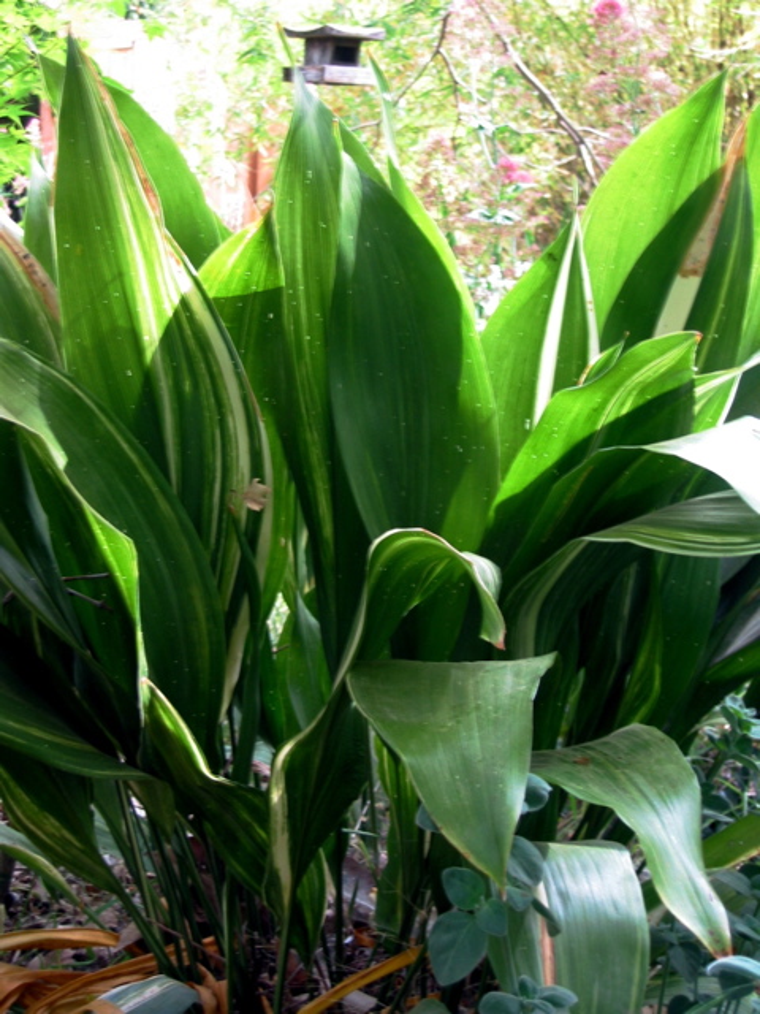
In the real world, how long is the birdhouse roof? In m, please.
around 0.25 m
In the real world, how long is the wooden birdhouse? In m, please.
around 0.27 m
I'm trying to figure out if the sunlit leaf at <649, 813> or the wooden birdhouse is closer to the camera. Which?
the sunlit leaf
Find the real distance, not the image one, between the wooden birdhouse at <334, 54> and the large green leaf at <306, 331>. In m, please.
around 3.27 m
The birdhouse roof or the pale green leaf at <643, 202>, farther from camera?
the birdhouse roof
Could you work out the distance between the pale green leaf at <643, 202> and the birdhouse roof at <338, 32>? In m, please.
around 3.06 m
